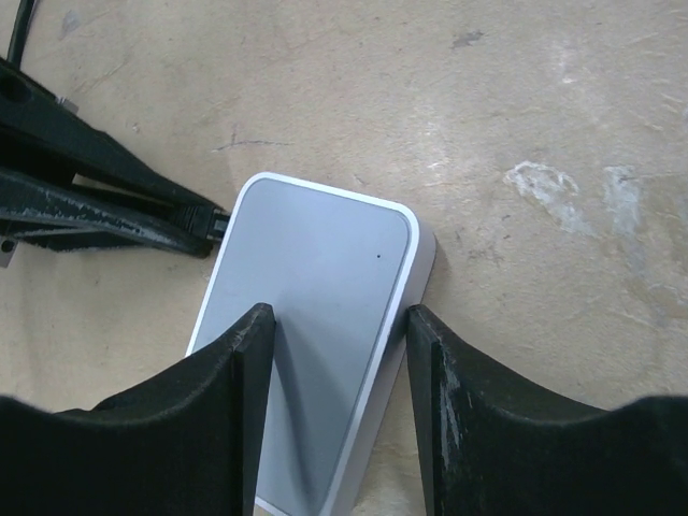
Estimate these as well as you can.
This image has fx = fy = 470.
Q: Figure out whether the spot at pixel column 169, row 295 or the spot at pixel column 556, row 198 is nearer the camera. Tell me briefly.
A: The spot at pixel column 556, row 198 is closest.
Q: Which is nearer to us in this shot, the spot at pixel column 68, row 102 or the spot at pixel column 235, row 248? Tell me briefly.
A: Should be the spot at pixel column 235, row 248.
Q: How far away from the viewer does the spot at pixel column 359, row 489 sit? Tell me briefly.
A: Roughly 0.154 m from the viewpoint.
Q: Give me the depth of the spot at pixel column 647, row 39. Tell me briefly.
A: Somewhere near 0.143 m.
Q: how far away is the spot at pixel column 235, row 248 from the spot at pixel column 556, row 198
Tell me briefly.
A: Looks like 0.107 m.
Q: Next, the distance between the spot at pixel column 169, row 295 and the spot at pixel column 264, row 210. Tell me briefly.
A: My estimate is 0.073 m.
